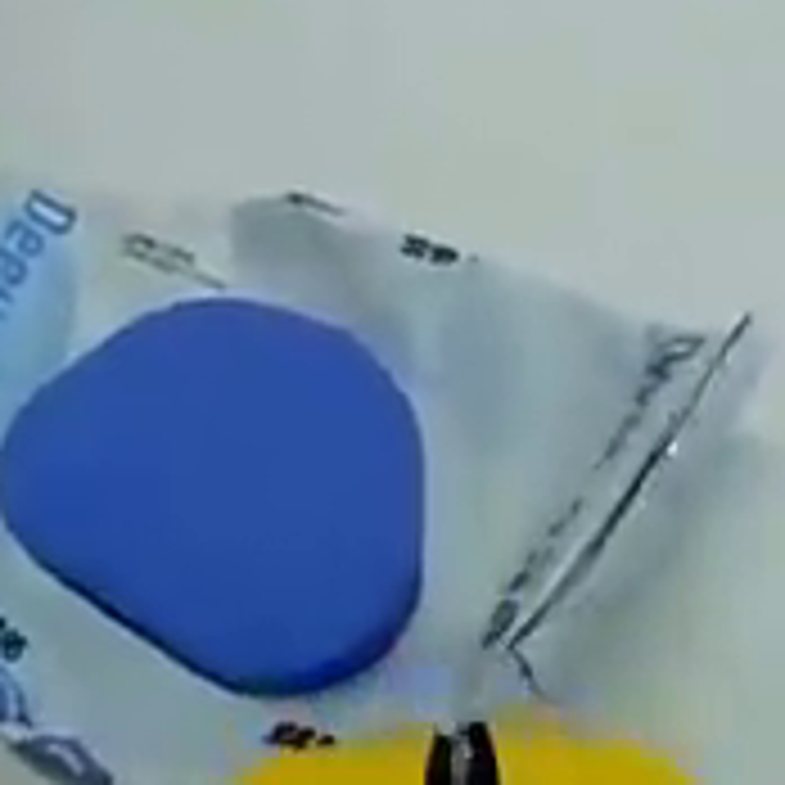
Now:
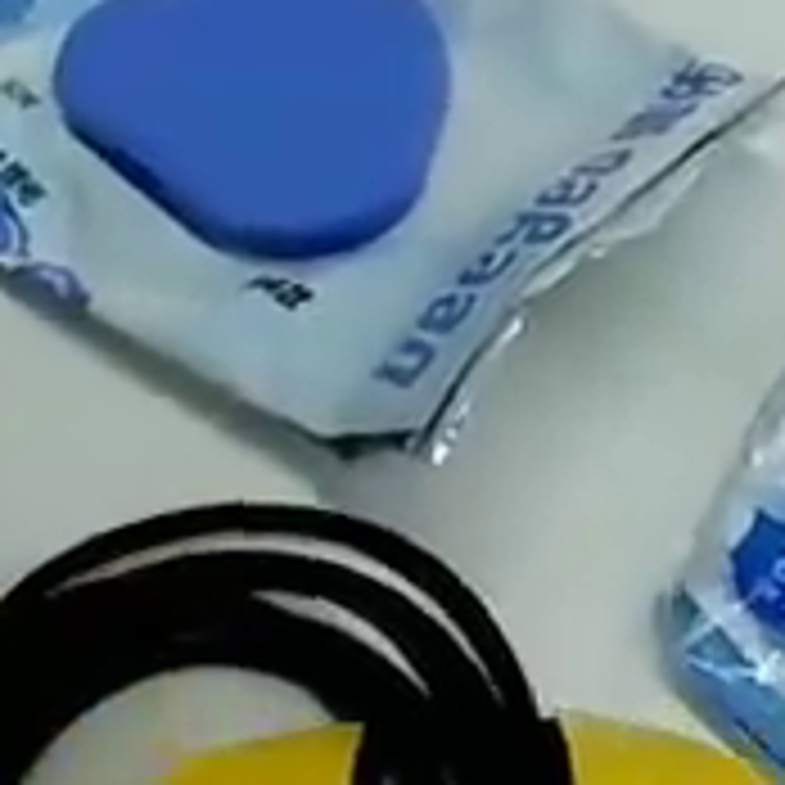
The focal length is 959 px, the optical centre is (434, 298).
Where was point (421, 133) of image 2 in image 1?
[404, 509]
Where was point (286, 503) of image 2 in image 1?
out of view
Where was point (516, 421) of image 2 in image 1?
out of view
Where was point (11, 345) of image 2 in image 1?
out of view
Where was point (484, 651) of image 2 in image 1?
out of view
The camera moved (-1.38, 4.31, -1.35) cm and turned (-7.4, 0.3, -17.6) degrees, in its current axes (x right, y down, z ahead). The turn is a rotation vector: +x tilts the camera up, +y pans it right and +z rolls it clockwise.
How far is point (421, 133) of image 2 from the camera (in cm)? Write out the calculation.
In image 1: (404, 509)
Lens distortion: small
With the camera's turn undone = (404, 509) rotated by (7.4, -0.3, 17.6) degrees = (357, 365)
Shift in y = 365 − 133 = 232 px
Pixels from centre = 365 − 298 = 67 px
Depth = (focal length × move down − pixels from centre × move ahead) ÷ shift = (959 × 4.31 − 67 × (-1.35)) ÷ 232 = (4133.29 − (-90.45)) ÷ 232 = 4223.74 ÷ 232 = 18.2 cm
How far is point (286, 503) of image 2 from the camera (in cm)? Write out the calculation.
In image 1: out of view, so can't triangulate
Estimated depth ≈ 15.4 cm
